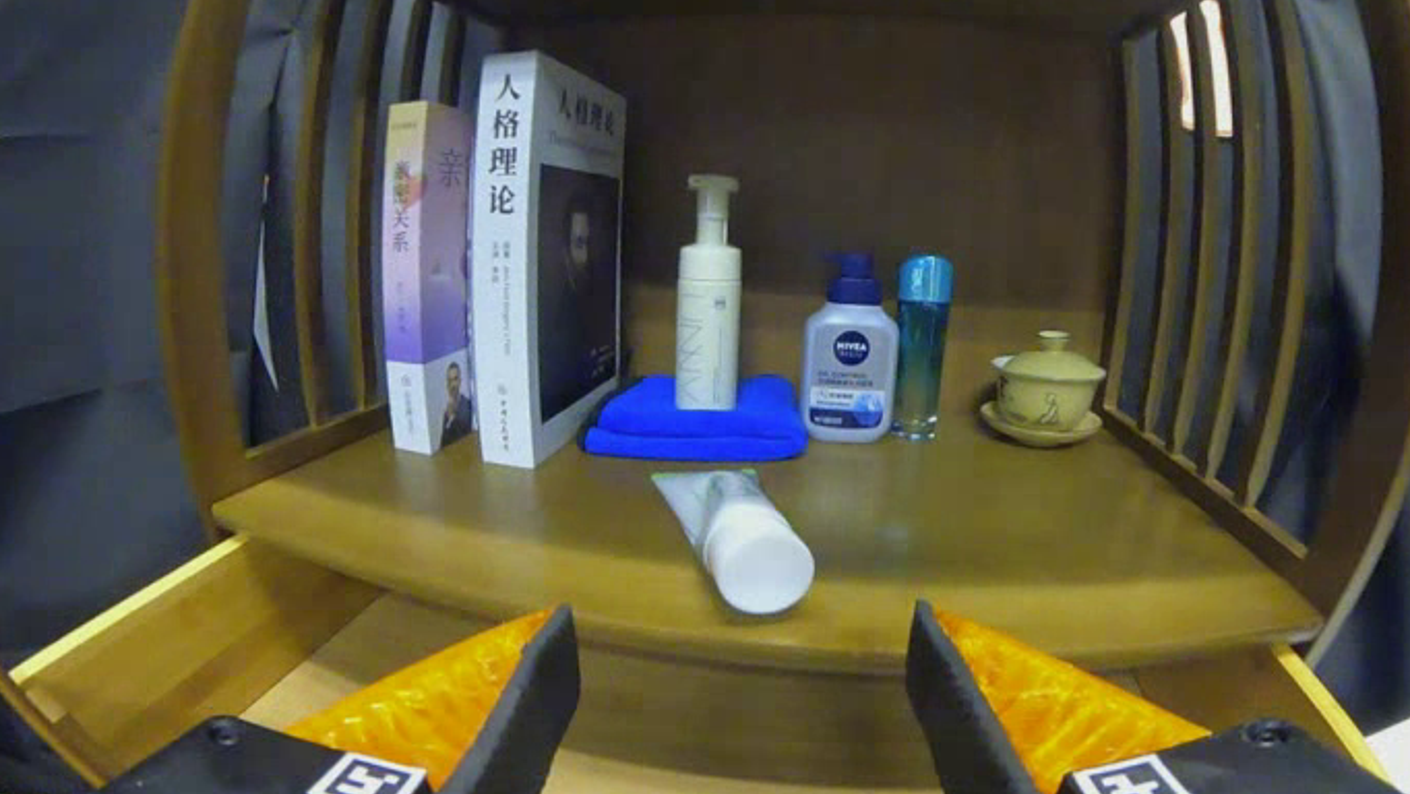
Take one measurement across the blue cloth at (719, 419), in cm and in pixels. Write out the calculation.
True size ≈ 12.7 cm
Edges: (594, 419), (801, 419)
Apparent size = 801 - 594 = 207 px
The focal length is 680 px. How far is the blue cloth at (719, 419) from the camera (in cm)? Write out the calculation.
Depth = focal length * true size / apparent size = 680 * 12.7 / 207 = 41.7 cm
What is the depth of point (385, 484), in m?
0.325
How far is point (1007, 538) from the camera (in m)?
0.300
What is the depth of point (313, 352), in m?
0.347
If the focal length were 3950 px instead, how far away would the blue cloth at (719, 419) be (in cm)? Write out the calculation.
Depth = focal length * true size / apparent size = 3950 * 12.7 / 207 = 242.3 cm
